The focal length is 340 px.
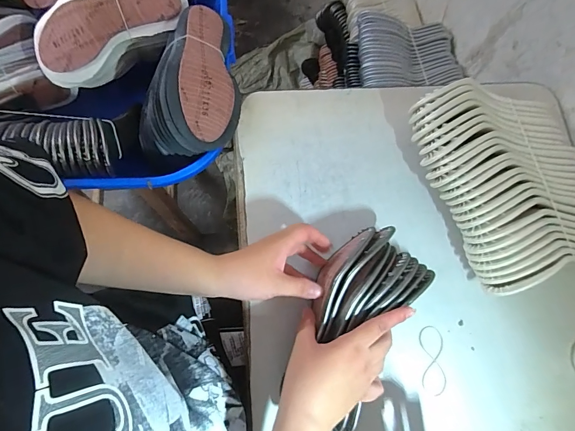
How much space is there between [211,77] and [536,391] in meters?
0.59

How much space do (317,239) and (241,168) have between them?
0.525 ft

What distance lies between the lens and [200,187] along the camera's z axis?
50.48 inches

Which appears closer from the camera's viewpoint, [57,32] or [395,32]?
[57,32]

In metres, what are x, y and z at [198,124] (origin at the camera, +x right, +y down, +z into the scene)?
(-0.125, -0.128, 0.476)

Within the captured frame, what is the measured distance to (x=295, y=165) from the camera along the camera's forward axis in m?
0.49

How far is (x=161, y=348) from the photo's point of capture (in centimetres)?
33.7

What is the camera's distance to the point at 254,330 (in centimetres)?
44.1

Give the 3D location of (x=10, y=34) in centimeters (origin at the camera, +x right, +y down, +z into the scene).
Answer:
(-45.5, -29.7, 56.1)

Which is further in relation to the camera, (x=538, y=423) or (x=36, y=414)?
(x=538, y=423)

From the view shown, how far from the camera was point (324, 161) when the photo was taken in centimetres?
49.8

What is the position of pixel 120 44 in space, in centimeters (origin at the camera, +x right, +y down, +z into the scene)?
(-25.8, -26.5, 52.9)

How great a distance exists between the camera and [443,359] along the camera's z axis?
1.441 ft

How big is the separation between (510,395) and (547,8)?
0.59 meters

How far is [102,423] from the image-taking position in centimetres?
19.5

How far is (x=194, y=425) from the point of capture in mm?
309

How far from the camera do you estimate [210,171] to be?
128.7cm

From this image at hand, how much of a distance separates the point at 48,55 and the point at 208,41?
0.24 meters

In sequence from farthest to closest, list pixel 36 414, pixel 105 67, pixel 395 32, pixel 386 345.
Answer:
pixel 395 32
pixel 105 67
pixel 386 345
pixel 36 414

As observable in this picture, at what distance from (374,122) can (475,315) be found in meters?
0.30

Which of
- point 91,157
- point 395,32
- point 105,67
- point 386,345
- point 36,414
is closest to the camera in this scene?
point 36,414

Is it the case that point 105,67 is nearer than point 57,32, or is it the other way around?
point 57,32

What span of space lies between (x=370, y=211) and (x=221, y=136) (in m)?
0.24
